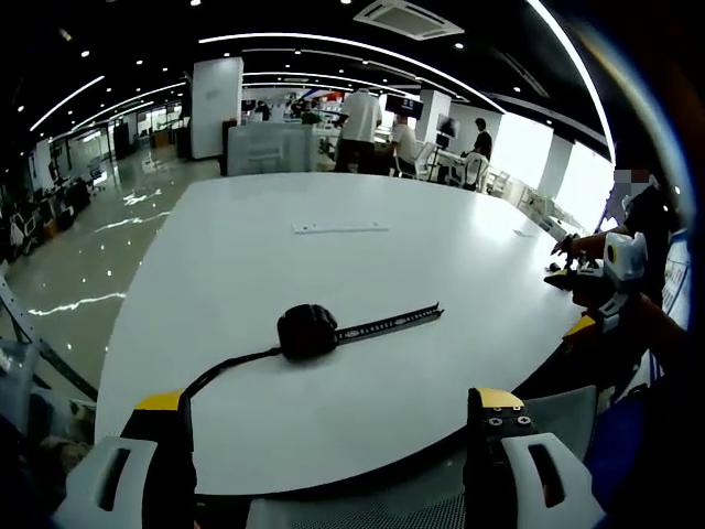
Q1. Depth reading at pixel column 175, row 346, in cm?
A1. 31.4 cm

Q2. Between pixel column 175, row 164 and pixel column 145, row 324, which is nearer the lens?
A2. Pixel column 145, row 324

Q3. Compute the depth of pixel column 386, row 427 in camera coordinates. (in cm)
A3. 27.5 cm

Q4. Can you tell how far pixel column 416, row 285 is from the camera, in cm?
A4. 51.5 cm

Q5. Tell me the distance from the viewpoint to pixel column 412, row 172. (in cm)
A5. 346.1 cm

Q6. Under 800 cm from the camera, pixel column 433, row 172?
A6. Yes

